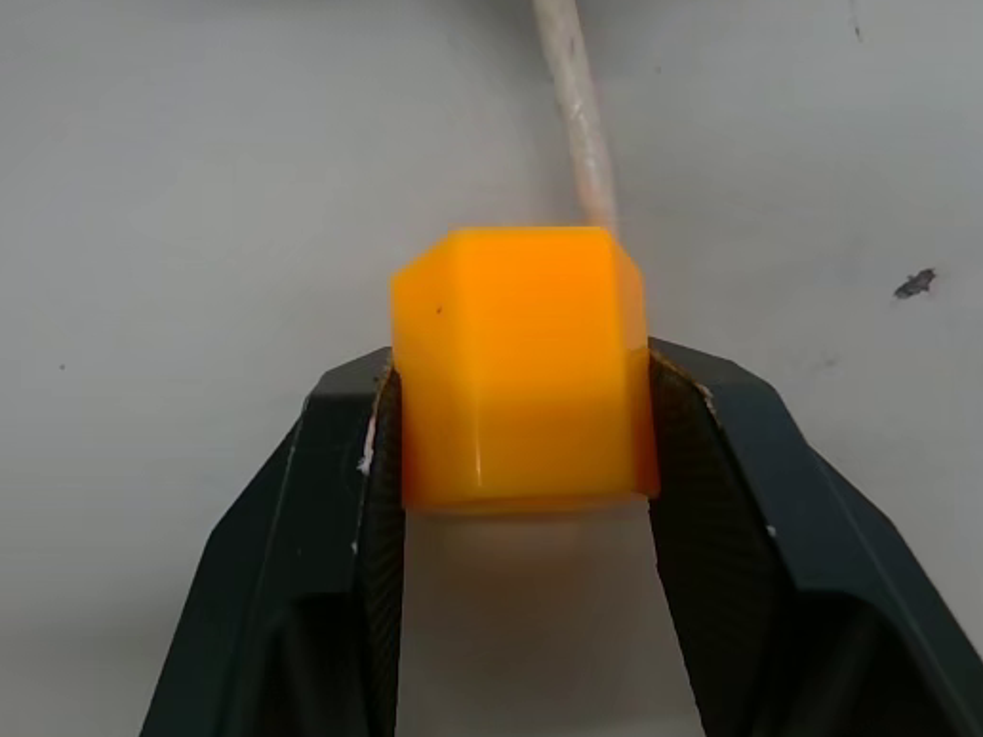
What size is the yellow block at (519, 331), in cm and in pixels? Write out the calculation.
True size ≈ 3.0 cm
Opposite edges: (513, 229), (530, 508)
Apparent size = sqrt((530 - 513)^2 + (508 - 229)^2) = 280 px
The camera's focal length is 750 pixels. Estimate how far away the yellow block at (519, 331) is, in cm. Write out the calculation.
Distance = focal length * true size / apparent size = 750 * 3.0 / 280 = 8.0 cm
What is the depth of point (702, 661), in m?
0.074
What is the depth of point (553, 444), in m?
0.076
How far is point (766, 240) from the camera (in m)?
0.108
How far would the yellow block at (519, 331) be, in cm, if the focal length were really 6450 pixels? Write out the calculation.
Distance = focal length * true size / apparent size = 6450 * 3.0 / 280 = 69.1 cm
